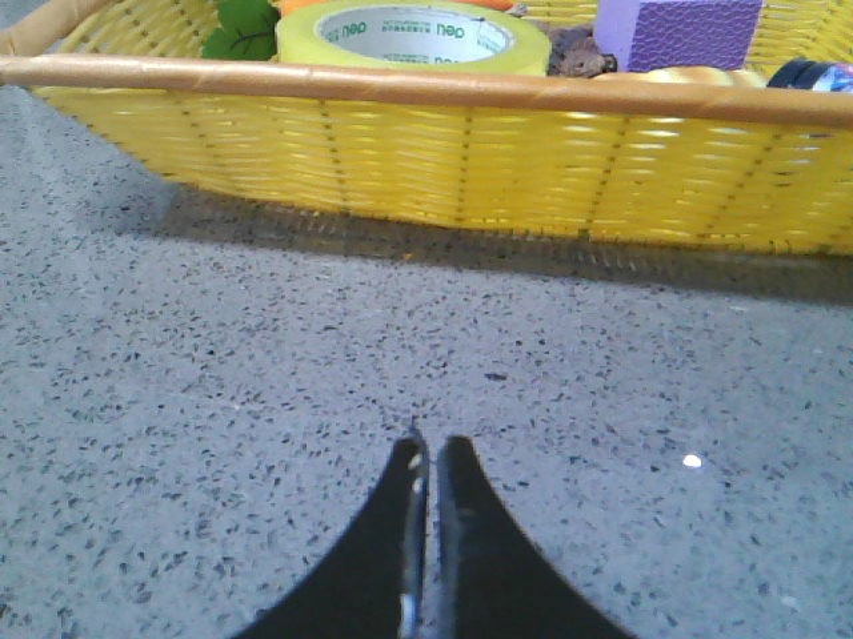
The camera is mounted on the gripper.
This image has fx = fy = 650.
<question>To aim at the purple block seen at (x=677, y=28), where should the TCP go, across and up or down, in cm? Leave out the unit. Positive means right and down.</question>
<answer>(+11.9, -8.4)</answer>
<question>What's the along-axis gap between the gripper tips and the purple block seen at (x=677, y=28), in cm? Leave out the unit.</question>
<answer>23.8</answer>
